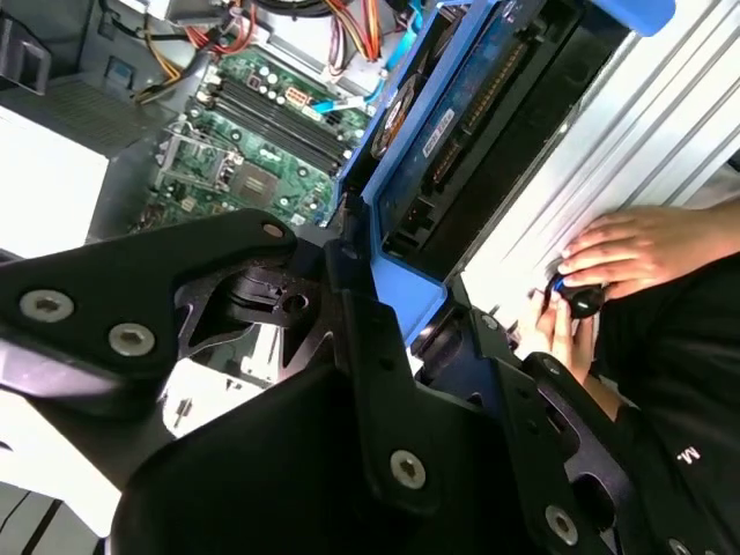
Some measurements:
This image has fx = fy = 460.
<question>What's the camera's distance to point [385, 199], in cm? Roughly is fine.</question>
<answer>15 cm</answer>
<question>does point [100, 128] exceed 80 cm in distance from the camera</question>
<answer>Nope</answer>
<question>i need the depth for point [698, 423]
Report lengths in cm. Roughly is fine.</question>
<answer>66 cm</answer>
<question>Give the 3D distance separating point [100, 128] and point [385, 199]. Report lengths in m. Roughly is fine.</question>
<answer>0.31 m</answer>
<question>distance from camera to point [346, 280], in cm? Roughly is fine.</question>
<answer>10 cm</answer>
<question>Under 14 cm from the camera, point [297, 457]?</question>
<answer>Yep</answer>
